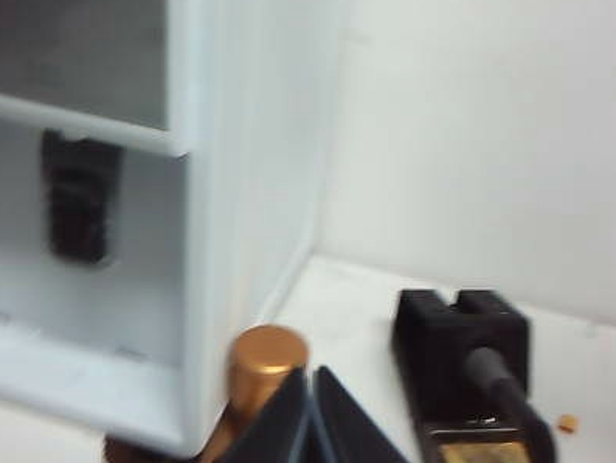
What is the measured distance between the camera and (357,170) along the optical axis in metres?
0.58

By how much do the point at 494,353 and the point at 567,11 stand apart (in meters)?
0.23

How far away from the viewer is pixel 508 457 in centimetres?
43.8

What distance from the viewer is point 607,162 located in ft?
1.73

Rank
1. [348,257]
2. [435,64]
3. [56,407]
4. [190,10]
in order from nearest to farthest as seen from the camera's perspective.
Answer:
[190,10] → [56,407] → [435,64] → [348,257]

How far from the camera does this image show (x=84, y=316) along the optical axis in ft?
1.50

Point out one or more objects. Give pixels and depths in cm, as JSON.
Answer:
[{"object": "copper-coloured cylinder", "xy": [263, 375], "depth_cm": 41.2}, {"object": "soldering iron stand", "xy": [475, 428], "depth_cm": 45.3}]

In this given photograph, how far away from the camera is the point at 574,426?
47.6 cm

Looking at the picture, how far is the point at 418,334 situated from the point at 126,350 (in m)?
0.19

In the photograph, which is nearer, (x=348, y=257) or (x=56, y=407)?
(x=56, y=407)

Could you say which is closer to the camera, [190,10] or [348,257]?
[190,10]

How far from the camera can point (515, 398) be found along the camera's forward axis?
395mm

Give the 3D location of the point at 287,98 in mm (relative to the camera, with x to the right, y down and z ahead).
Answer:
(-12, -77, 408)

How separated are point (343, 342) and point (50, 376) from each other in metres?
0.21

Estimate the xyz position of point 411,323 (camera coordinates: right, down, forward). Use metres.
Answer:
(0.069, 0.062, 0.476)

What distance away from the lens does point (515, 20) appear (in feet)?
1.59

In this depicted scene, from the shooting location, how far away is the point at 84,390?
1.446ft

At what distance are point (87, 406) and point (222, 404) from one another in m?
0.08
